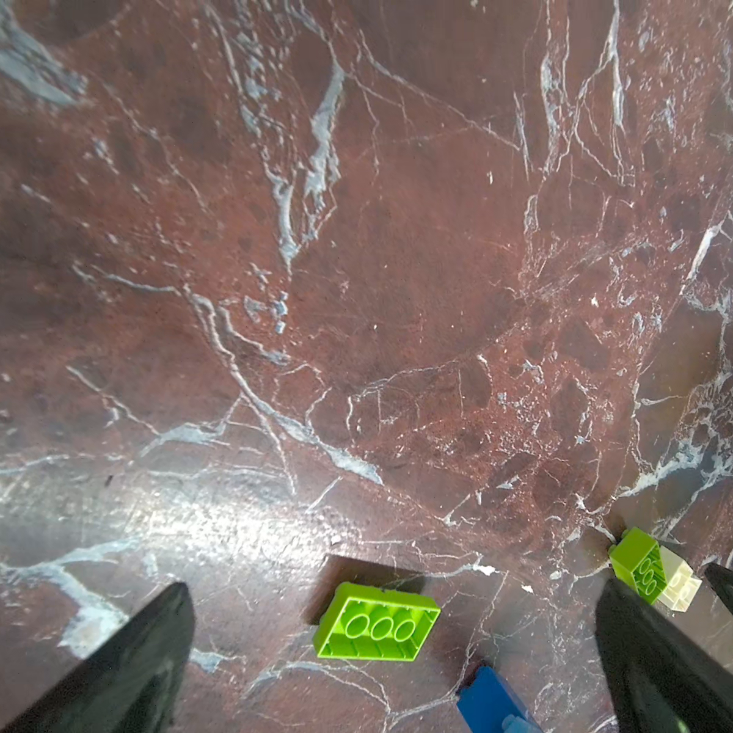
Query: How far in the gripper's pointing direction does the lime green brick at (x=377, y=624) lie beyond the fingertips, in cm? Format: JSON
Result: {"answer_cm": 7.4}
